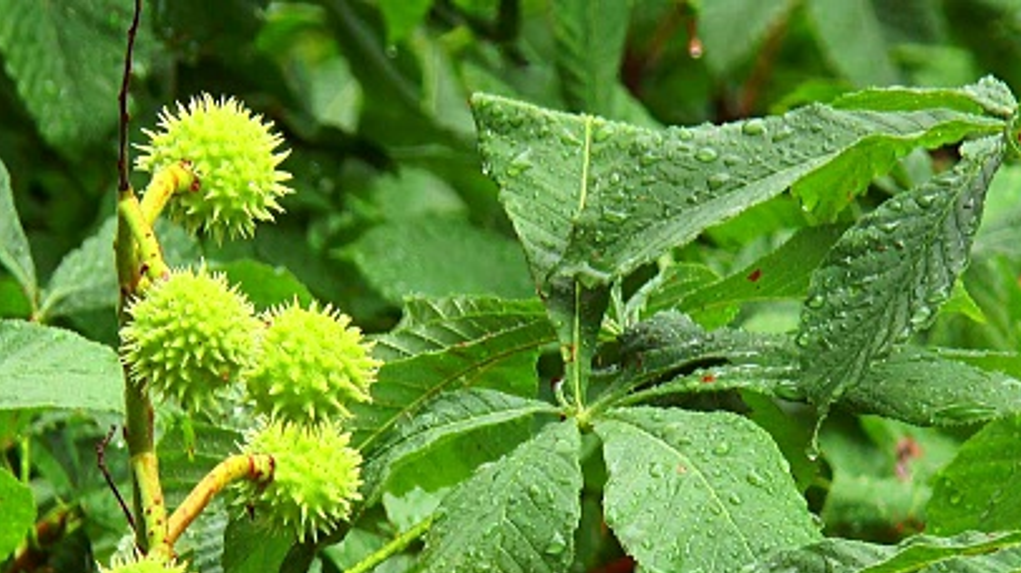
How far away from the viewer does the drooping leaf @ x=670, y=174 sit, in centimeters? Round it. It's roughly 98 centimeters from the lens.
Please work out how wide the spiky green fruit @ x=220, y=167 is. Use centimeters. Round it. It's about 5 centimeters across.
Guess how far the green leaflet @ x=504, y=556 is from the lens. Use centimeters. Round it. The green leaflet @ x=504, y=556 sits about 96 centimeters away.
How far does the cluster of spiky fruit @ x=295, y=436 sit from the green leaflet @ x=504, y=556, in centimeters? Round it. Just about 8 centimeters.
